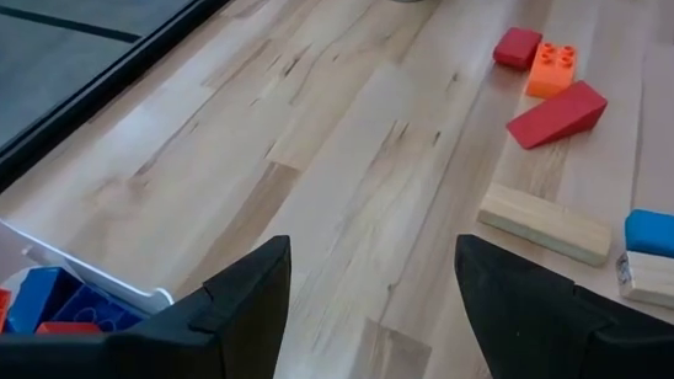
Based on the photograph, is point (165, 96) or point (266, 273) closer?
point (266, 273)

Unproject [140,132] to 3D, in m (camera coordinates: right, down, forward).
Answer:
(-0.178, -0.052, 0.357)

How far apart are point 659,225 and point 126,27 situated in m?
2.50

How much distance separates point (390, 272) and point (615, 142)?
0.20 meters

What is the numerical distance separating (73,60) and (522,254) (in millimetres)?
2376

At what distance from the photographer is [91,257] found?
0.28 metres

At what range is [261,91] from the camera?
0.38m

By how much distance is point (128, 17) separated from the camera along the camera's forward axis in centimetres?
220.4

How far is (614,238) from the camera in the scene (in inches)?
9.83

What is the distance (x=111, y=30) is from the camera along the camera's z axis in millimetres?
2131

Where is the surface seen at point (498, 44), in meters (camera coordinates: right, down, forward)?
(0.142, -0.127, 0.347)

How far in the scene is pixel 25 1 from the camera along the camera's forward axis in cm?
246.1

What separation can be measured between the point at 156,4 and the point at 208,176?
2403 millimetres

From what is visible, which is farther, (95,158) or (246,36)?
(246,36)

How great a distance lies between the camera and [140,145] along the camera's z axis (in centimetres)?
34.6

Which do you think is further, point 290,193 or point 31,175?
point 31,175

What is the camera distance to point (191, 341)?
0.05m

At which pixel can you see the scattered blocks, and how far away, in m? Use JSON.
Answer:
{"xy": [515, 48], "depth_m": 0.342}
